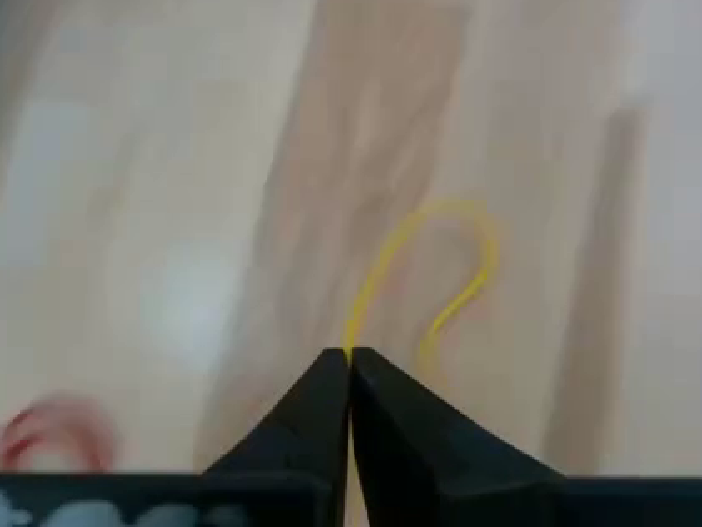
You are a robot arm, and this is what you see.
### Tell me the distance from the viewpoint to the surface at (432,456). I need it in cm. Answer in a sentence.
The distance between the lens and the surface at (432,456) is 6 cm.

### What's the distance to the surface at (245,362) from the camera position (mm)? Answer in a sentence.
Along the camera's viewing axis, the surface at (245,362) is 152 mm out.

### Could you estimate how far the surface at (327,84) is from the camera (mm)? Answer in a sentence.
Measured from the camera, the surface at (327,84) is 164 mm away.

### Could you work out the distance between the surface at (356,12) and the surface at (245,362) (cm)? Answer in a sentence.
From the surface at (356,12) to the surface at (245,362) it is 11 cm.

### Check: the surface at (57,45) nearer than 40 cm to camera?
yes

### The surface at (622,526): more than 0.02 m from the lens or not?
yes

